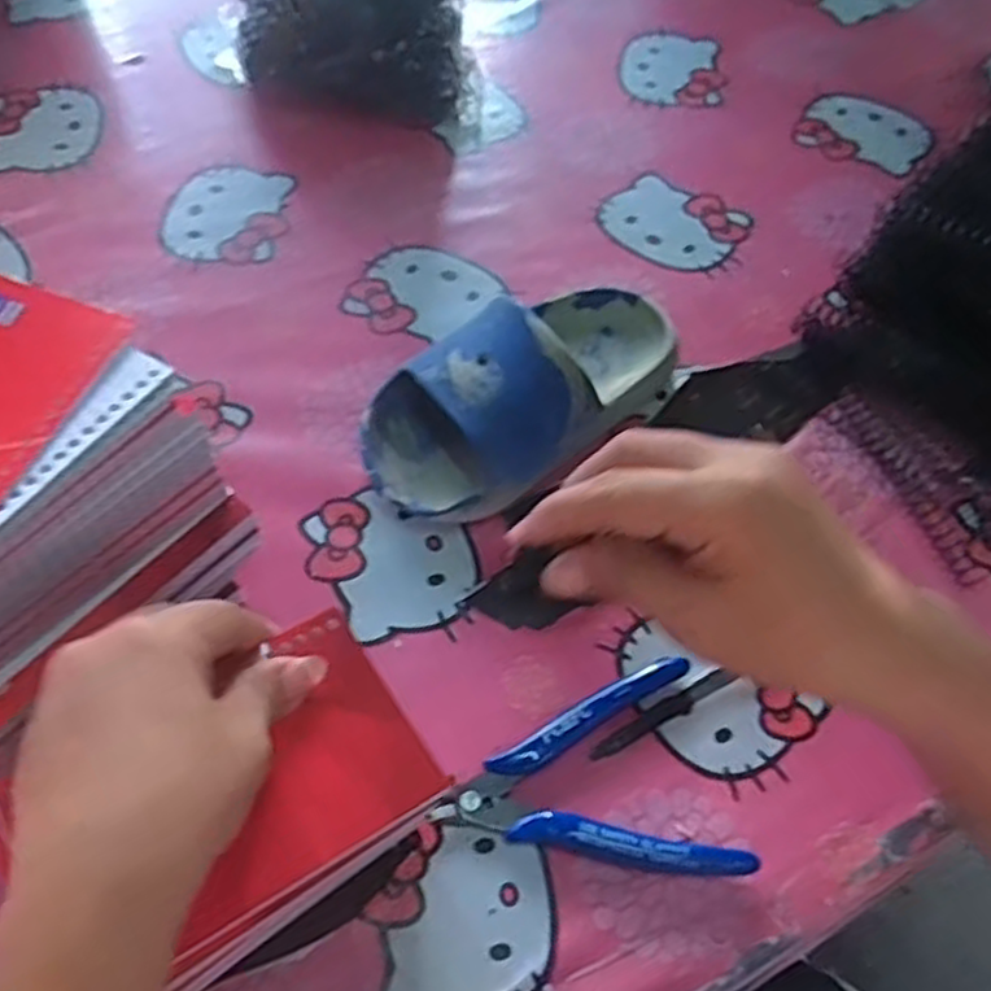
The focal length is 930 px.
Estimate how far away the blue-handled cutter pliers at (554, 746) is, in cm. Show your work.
Edges: (431, 814), (759, 866)
Real size across the view: about 13.0 cm
Apparent size = sqrt((759 - 431)^2 + (866 - 814)^2) = 332 px
Depth = focal length * real size / apparent size = 930 * 13.0 / 332 = 36.4 cm
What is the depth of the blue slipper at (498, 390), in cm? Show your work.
Edges: (380, 495), (649, 300)
Real size across the view: about 15.8 cm
Apparent size = sqrt((649 - 380)^2 + (495 - 300)^2) = 332 px
Depth = focal length * real size / apparent size = 930 * 15.8 / 332 = 44.3 cm
